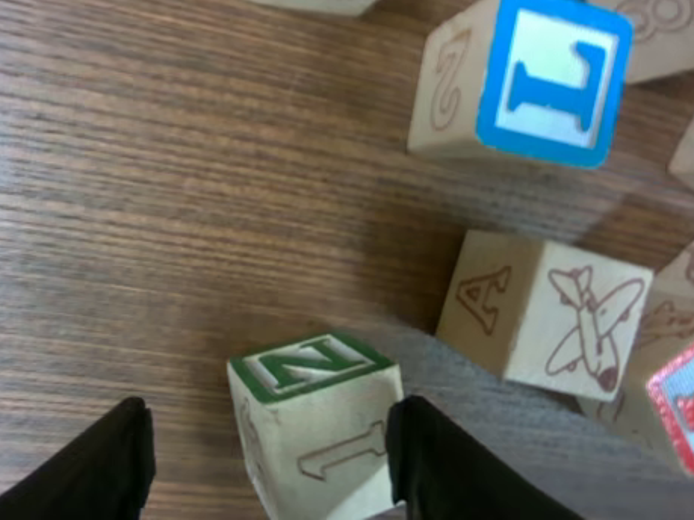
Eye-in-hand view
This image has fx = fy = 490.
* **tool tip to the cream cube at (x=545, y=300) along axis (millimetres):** 16
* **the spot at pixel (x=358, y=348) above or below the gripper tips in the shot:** above
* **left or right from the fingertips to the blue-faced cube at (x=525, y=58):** right
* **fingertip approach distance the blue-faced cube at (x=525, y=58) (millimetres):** 30
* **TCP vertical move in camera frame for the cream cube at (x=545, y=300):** up
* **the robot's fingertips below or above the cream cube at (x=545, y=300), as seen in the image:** below
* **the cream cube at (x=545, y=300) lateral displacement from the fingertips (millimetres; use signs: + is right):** 56
